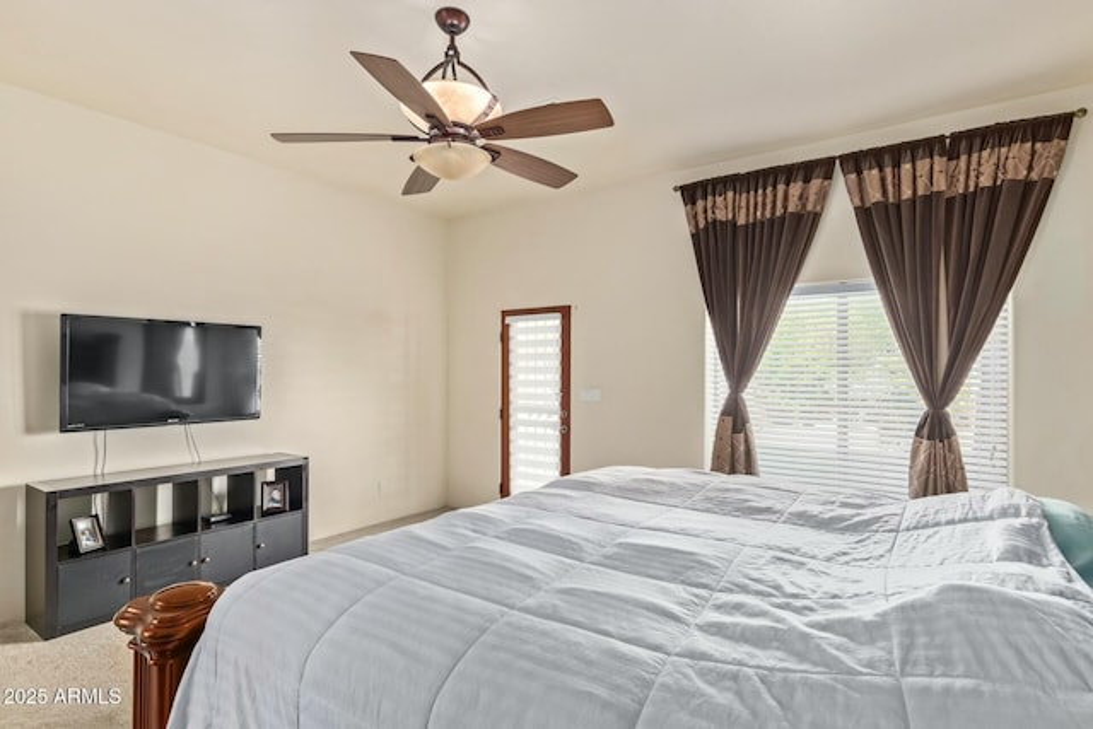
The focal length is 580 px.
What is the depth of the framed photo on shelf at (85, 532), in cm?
310.0
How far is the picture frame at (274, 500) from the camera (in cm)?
399.6
